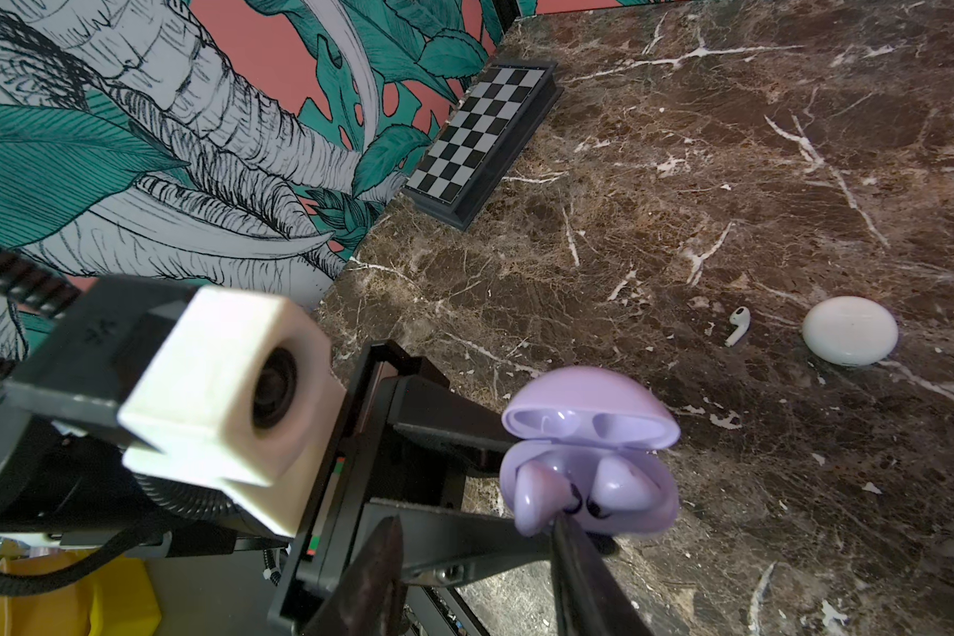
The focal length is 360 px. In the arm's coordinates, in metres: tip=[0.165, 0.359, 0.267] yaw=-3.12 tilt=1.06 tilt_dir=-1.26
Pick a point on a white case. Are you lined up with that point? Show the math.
White case: at (850, 330)
Spot straight below the gripper: (499, 537)
Error right in the image ≈ 0.191 m
Error up in the image ≈ 0.123 m
Image right, in the arm's axes = (cos(yaw), sin(yaw)) = (cos(-3.12), sin(-3.12)) = (-1.000, -0.022)
Image up, in the arm's axes = (-sin(yaw), cos(yaw)) = (0.022, -1.000)
Move = error right * image right + error up * image up = 0.191 * (-1.000, -0.022) + 0.123 * (0.022, -1.000) = (-0.188, -0.127) m
New position = tip + move = (0.165, 0.359) + (-0.188, -0.127) = (-0.023, 0.232) m
Distance to move = sqrt((-0.188)^2 + (-0.127)^2) = 0.227 m
Lined up (within 0.02 m)? 0.227 >= 0.02, so no
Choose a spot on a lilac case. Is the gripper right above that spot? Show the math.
Lilac case: at (585, 397)
Spot straight below the gripper: (499, 537)
Error right in the image ≈ 0.034 m
Error up in the image ≈ 0.030 m
Image right, in the arm's axes = (cos(yaw), sin(yaw)) = (cos(-3.12), sin(-3.12)) = (-1.000, -0.022)
Image up, in the arm's axes = (-sin(yaw), cos(yaw)) = (0.022, -1.000)
Move = error right * image right + error up * image up = 0.034 * (-1.000, -0.022) + 0.030 * (0.022, -1.000) = (-0.033, -0.031) m
New position = tip + move = (0.165, 0.359) + (-0.033, -0.031) = (0.132, 0.328) m
Distance to move = sqrt((-0.033)^2 + (-0.031)^2) = 0.045 m
Lined up (within 0.02 m)? 0.045 >= 0.02, so no
